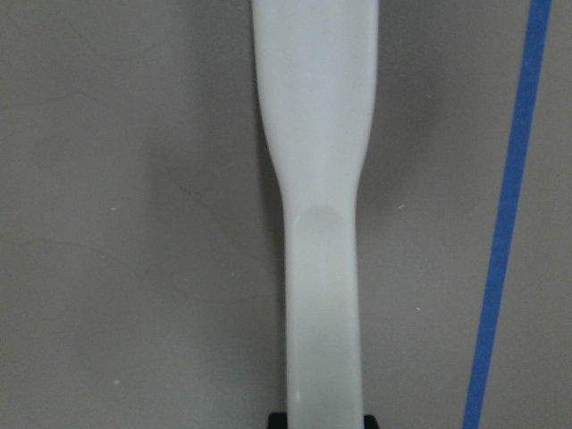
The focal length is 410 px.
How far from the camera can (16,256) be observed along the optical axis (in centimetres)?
22.1

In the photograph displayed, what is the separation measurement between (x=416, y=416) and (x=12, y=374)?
0.237 meters

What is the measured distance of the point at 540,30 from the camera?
7.70 inches

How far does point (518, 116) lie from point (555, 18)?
47 millimetres

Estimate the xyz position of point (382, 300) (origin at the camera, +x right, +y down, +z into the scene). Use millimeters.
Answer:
(53, 48, 228)

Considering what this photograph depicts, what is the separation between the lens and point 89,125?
8.05 inches

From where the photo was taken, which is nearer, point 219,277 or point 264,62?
point 264,62

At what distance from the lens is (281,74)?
0.147m

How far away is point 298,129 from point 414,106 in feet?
0.278

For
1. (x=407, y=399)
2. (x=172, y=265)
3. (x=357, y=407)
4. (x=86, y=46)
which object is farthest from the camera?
(x=407, y=399)

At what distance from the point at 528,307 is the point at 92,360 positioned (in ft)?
0.813

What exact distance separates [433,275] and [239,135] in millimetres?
128

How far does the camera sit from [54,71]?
0.651 feet

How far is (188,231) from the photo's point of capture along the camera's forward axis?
218mm

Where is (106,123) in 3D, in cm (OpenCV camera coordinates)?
(-8.9, -4.4, 20.4)

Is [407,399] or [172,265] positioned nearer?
[172,265]

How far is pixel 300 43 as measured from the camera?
0.145m

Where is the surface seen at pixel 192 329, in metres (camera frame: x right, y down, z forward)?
(-0.053, 0.065, 0.231)

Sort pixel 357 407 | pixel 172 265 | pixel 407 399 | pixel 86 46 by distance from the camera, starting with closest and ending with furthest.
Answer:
pixel 357 407, pixel 86 46, pixel 172 265, pixel 407 399

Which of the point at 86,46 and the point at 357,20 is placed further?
the point at 86,46

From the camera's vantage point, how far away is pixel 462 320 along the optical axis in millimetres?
231

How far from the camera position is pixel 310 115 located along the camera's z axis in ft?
0.478

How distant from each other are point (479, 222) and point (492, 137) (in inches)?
1.74
